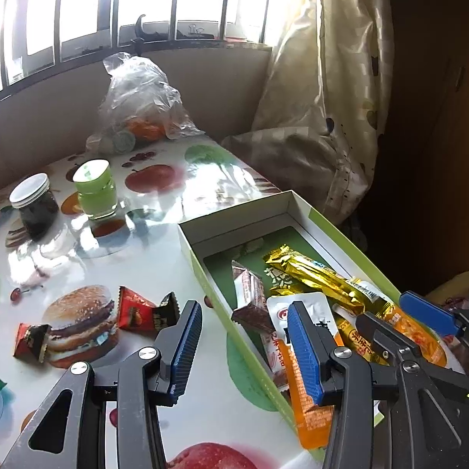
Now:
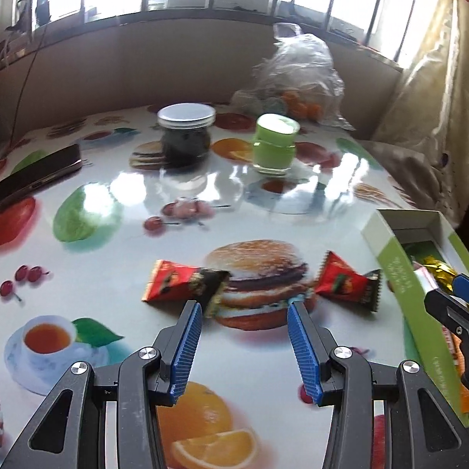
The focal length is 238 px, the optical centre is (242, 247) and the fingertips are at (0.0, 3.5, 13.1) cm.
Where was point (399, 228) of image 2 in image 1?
[219, 234]
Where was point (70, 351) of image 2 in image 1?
out of view
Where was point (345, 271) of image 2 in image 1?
[134, 303]
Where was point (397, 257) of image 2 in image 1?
[199, 271]
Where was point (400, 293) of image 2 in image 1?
[216, 308]
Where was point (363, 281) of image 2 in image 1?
[149, 311]
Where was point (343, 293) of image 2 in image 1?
[137, 325]
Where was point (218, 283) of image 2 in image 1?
[43, 335]
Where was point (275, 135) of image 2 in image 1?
[86, 184]
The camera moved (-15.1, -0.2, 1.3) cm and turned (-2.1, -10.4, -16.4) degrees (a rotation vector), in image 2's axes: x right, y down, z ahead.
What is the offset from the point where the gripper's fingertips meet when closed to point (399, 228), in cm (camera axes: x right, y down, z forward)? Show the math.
Same point in image 1: (219, 234)
Lens distortion: too large to triangulate
Depth ≈ 25.1 cm
Right of the camera ≈ 19.7 cm
Down from the camera ≈ -2.3 cm
Offset = (right, down, depth) - fingertips = (19.7, -2.3, 25.1) - (0.0, 3.5, 13.1) = (19.7, -5.8, 12.0) cm
Would the fingertips close on that exact spot? no
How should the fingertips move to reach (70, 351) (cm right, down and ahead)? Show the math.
Same point in image 1: out of view, so can't triangulate
Depth ≈ 12.9 cm
Right of the camera ≈ -12.6 cm
Down from the camera ≈ 7.7 cm
Offset = (right, down, depth) - fingertips = (-12.6, 7.7, 12.9) - (0.0, 3.5, 13.1) = (-12.6, 4.2, -0.2) cm
Would the fingertips close on that exact spot? no
